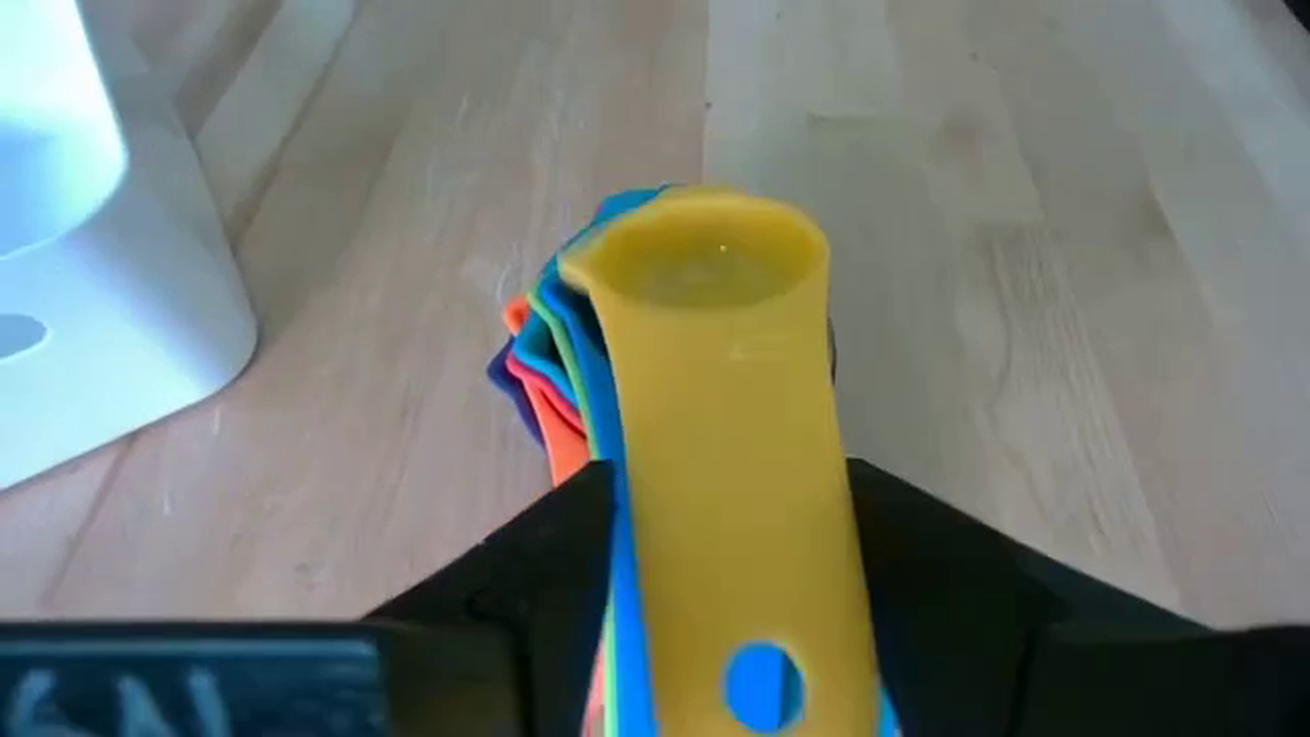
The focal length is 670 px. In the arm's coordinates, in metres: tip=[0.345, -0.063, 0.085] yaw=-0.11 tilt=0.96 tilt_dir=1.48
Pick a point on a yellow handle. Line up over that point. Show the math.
Yellow handle: at (727, 461)
Going straight down, the gripper lands at: (722, 485)
Offset right in the picture ~ -0.001 m
Offset up in the picture ~ -0.004 m
Picture right, in the arm's axes = (cos(yaw), sin(yaw)) = (cos(-0.11), sin(-0.11)) = (0.994, -0.110)
Picture up, in the arm's axes = (-sin(yaw), cos(yaw)) = (0.110, 0.994)
Move = offset right * picture right + offset up * picture up = -0.001 * (0.994, -0.110) + (-0.004) * (0.110, 0.994) = (-0.001, -0.004) m
Goal = tip + move = (0.345, -0.063) + (-0.001, -0.004) = (0.344, -0.067) m
Distance to move = sqrt((-0.001)**2 + (-0.004)**2) = 0.004 m
Lined up before the move (within 0.02 m)? 0.004 < 0.02, so yes
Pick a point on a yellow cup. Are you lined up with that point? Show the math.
Yellow cup: at (707, 261)
Going straight down, the gripper lands at: (722, 485)
Offset right in the picture ~ -0.002 m
Offset up in the picture ~ 0.036 m
Picture right, in the arm's axes = (cos(yaw), sin(yaw)) = (cos(-0.11), sin(-0.11)) = (0.994, -0.110)
Picture up, in the arm's axes = (-sin(yaw), cos(yaw)) = (0.110, 0.994)
Move = offset right * picture right + offset up * picture up = -0.002 * (0.994, -0.110) + 0.036 * (0.110, 0.994) = (0.002, 0.036) m
Goal = tip + move = (0.345, -0.063) + (0.002, 0.036) = (0.347, -0.027) m
Distance to move = sqrt(0.002**2 + 0.036**2) = 0.036 m
Lined up (within 0.02 m)? 0.036 >= 0.02, so no
